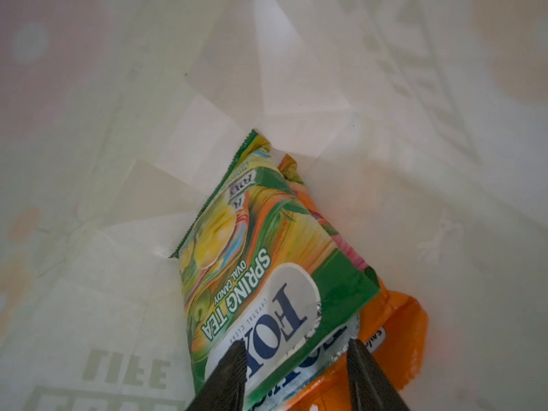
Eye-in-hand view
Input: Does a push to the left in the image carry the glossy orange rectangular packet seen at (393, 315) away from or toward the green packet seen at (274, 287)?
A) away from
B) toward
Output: B) toward
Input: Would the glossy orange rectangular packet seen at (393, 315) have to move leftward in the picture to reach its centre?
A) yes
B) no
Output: A) yes
